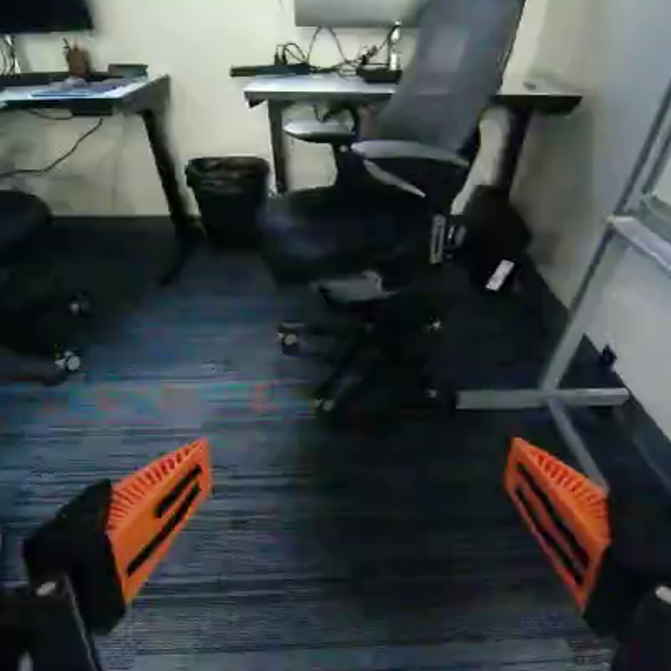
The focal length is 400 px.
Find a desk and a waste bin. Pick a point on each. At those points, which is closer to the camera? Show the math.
Desk: pixel (536, 99), depth ~ 142.6 cm
Waste bin: pixel (228, 200), depth ~ 191.5 cm
Depths: 142.6 < 191.5
Answer: desk
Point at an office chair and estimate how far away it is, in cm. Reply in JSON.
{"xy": [442, 70], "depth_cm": 98.1}
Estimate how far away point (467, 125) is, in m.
0.904
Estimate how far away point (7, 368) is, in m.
1.395
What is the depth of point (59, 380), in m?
1.366
